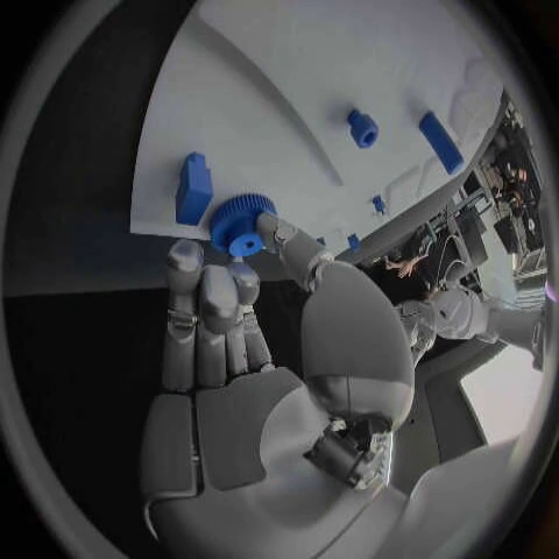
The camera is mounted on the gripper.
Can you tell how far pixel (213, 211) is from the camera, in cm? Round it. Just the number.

11

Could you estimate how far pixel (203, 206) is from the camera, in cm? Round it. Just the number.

7

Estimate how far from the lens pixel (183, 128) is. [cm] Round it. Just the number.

5

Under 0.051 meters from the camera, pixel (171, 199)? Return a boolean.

false

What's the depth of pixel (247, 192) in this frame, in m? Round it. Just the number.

0.11

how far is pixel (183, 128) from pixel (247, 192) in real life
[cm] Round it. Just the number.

6

